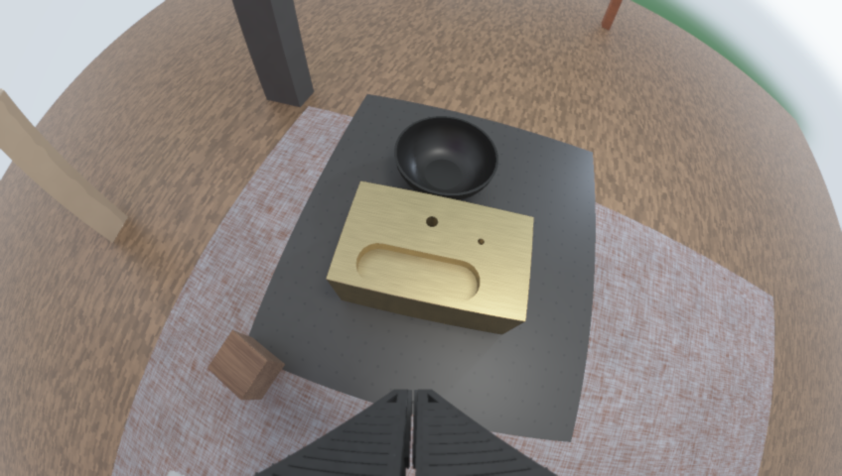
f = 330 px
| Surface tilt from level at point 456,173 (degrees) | 0 degrees |
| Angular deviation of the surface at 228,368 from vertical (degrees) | 90 degrees |
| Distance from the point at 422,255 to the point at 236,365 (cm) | 22.4 centimetres |
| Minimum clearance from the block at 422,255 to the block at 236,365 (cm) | 10.2 centimetres |
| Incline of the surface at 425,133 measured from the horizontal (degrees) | 64 degrees |
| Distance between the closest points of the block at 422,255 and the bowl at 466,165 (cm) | 2.1 centimetres |
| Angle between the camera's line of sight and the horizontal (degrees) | 64 degrees |
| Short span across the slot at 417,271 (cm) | 4.2 centimetres |
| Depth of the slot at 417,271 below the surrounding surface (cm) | 1.4 centimetres |
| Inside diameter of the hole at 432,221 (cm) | 1.3 centimetres |
